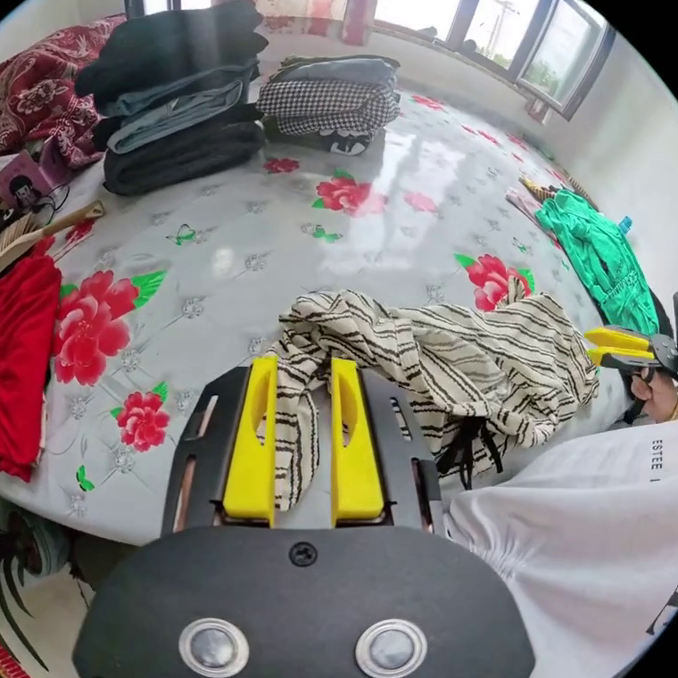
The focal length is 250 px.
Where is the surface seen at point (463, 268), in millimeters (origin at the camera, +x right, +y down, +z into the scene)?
(269, -152, 499)

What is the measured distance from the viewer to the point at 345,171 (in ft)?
1.884

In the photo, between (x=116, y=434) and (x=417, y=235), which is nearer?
(x=116, y=434)

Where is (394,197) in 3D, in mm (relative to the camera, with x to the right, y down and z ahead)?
(142, -346, 561)

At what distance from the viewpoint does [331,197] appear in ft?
1.698

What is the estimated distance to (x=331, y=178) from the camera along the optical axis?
1.804 feet

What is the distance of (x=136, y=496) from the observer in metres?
0.227

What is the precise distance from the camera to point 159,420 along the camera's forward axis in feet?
0.919

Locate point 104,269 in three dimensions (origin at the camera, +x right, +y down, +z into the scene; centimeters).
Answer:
(-45.4, -15.0, 34.8)

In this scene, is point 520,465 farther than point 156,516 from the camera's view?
Yes

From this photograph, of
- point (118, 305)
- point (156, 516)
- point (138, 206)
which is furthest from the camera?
point (138, 206)

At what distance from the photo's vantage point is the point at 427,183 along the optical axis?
62.8 cm

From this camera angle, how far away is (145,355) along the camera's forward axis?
31.1 centimetres

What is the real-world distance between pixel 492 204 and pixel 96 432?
3.676 feet

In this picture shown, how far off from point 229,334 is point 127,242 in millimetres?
337

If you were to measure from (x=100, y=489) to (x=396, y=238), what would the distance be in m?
0.691

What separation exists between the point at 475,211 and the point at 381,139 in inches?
15.75

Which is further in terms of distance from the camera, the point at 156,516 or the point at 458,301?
the point at 458,301

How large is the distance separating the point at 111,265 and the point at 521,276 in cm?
94.2

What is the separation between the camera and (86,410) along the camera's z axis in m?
0.254

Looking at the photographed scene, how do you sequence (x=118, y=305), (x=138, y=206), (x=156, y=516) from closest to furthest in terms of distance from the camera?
(x=156, y=516)
(x=118, y=305)
(x=138, y=206)

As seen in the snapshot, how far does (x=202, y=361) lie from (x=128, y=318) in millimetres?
167

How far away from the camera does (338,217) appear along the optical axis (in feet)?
1.618
